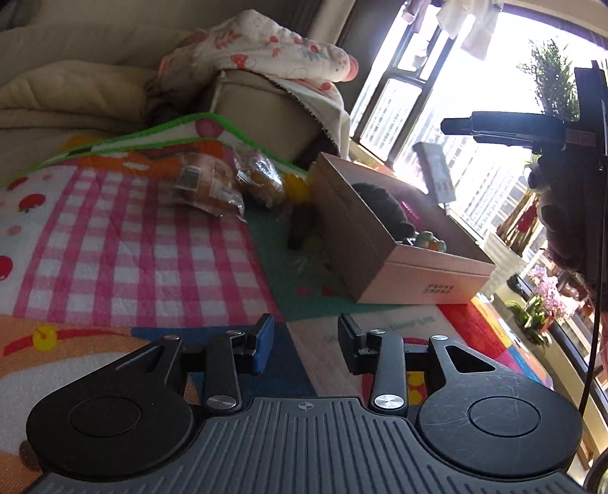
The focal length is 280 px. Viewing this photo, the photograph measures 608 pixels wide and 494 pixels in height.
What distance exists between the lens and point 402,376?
0.070 m

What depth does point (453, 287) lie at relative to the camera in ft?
0.945

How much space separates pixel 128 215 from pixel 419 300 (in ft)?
0.970

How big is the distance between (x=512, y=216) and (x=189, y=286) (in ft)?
5.792

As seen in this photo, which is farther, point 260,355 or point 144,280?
point 144,280

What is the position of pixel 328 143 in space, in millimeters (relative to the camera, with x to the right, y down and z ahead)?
(40, -181, 456)

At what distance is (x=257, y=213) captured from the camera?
305 mm

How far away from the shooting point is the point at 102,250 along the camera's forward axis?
0.569 ft

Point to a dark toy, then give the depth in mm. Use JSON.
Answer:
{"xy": [300, 228], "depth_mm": 293}

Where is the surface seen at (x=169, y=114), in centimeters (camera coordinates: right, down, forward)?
(-39.3, -39.6, 69.1)

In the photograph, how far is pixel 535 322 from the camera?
1139 millimetres

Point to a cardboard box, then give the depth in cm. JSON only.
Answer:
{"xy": [399, 262], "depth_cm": 22.8}

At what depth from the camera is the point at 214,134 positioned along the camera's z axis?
0.396 m

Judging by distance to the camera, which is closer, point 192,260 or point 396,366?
point 396,366

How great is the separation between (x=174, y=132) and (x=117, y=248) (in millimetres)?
257

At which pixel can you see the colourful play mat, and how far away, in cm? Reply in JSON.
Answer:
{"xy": [133, 236], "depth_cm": 20.1}

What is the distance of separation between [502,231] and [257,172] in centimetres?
165.9

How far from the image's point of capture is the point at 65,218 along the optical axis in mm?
173

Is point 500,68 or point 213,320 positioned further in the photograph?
point 500,68

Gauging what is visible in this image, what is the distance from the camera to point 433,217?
1.329ft
